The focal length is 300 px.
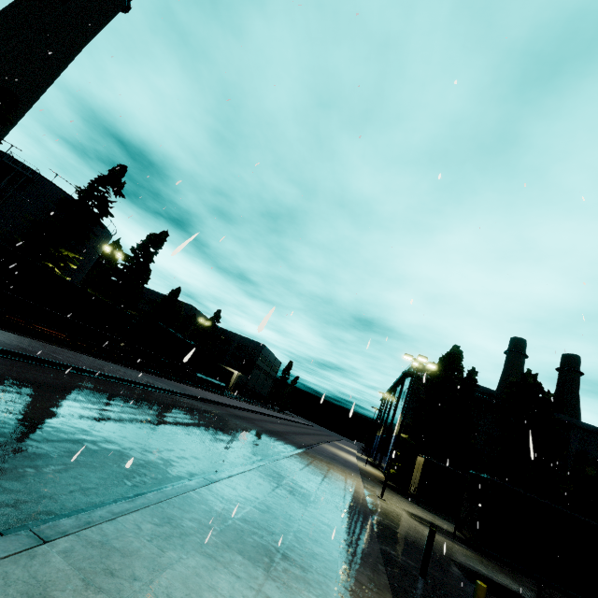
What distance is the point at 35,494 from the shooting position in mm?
5074

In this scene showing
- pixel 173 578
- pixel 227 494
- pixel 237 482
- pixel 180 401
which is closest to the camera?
pixel 173 578

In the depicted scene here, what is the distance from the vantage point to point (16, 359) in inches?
520

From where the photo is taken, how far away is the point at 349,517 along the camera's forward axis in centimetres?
1136

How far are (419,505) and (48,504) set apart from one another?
28739 millimetres

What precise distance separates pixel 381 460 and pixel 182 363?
35580mm

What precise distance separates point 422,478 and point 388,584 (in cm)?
1353

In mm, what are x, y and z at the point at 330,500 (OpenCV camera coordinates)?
(1315, 8460, 12562)

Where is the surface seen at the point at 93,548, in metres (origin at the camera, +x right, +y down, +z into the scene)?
(-2.80, 3.40, 4.08)

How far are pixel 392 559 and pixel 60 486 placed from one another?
9.75 metres

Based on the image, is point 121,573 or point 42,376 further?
point 42,376

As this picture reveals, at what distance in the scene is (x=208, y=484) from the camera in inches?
322

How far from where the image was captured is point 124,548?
4.34 m

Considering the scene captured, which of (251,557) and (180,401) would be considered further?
(180,401)

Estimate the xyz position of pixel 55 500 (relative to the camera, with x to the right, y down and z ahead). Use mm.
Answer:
(-4198, 3472, 5156)

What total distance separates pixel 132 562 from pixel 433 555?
12.9 m

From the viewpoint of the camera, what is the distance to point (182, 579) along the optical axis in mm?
4238

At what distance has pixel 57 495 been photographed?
5305 mm

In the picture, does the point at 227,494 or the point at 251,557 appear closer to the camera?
the point at 251,557

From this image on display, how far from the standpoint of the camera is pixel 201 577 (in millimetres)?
4445

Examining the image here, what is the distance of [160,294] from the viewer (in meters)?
78.6

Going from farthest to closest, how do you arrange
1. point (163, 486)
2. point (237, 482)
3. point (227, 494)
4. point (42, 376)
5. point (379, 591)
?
point (42, 376), point (237, 482), point (227, 494), point (163, 486), point (379, 591)

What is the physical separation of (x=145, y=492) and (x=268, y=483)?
543 centimetres
